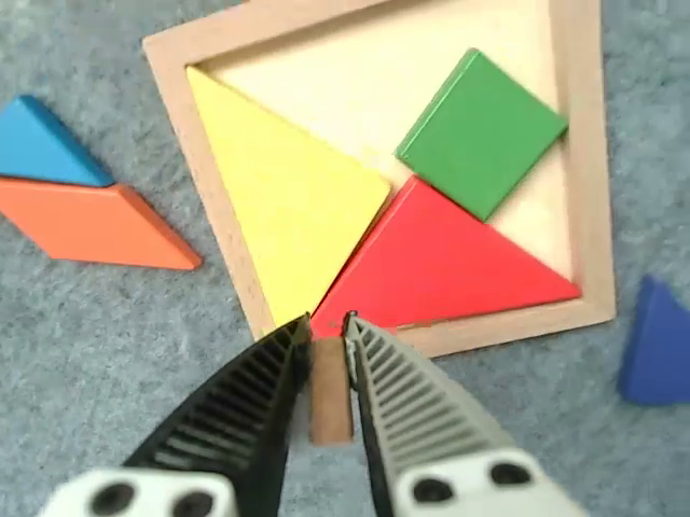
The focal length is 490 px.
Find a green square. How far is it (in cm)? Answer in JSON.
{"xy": [483, 133], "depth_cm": 13.9}
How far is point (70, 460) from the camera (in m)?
0.20
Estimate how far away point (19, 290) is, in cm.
17.5
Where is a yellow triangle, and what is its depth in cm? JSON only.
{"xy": [287, 204], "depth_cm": 14.8}
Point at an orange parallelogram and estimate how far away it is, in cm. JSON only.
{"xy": [97, 224], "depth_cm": 15.5}
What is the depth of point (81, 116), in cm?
15.2
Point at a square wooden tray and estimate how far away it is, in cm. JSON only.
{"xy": [587, 163], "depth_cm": 14.2}
